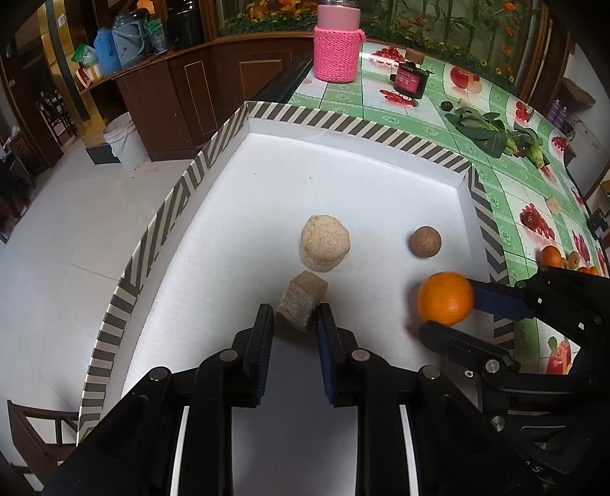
1. Is the tan block at <303, 300> under 4 cm across? Yes or no?
yes
2. camera frame: the location of the white tray at <412, 141> relative to the pink knitted sleeve at <336, 50>, as left/right, up/down, forward/back distances? I need it in cm. Use signs: + is right and up and forward.
(+3.9, -21.5, -9.0)
3. With respect to the tan block at <303, 300>, what is the relative position of the pink knitted sleeve at <336, 50> along the camera's left/right, up/down and forward/back axes? I need it in cm. Count right and up and forward as positive.
(+6.1, +33.4, +15.6)
